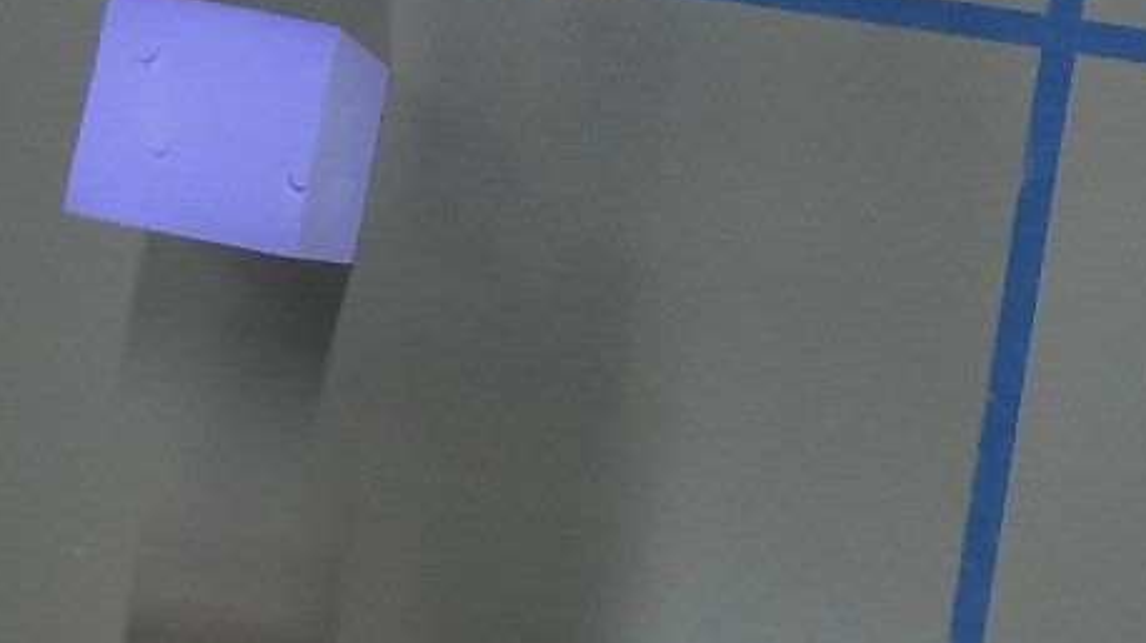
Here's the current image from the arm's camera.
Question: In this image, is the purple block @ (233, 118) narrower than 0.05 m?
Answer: Nope.

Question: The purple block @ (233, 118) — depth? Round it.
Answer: 0.29 m.

